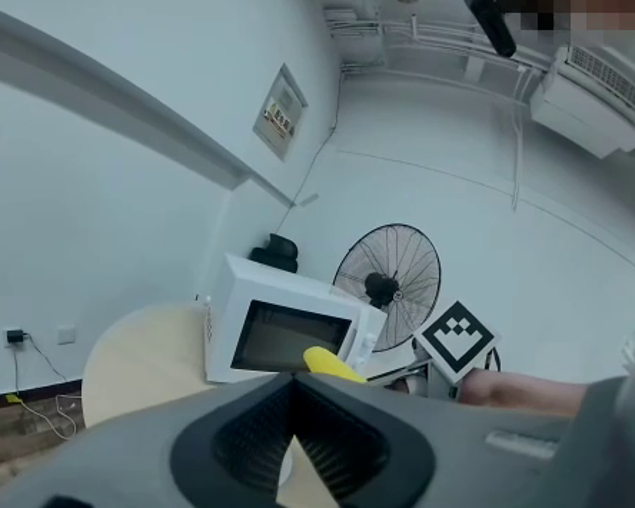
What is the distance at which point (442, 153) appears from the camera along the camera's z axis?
1.712 metres

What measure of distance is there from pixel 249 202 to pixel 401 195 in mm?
1223

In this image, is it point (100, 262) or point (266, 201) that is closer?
point (100, 262)

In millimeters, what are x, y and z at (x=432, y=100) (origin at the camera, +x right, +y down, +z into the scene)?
(1142, -1476, 1779)

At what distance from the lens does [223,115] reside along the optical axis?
0.953 m

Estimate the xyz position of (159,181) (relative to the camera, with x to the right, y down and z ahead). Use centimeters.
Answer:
(-78.3, -38.6, 89.5)

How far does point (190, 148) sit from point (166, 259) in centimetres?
64.8

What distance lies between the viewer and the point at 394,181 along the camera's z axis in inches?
71.05

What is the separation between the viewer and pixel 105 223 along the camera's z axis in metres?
0.687

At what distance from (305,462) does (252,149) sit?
144.5 cm

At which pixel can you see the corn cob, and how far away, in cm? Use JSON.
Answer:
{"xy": [331, 362], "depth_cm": 27.1}

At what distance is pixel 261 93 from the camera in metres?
1.126

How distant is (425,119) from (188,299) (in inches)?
98.86

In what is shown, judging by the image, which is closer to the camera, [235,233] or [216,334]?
[216,334]

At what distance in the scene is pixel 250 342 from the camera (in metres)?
0.418

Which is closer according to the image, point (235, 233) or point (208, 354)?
point (208, 354)

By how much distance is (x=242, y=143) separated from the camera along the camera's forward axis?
3.754 ft

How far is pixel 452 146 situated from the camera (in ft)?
5.558
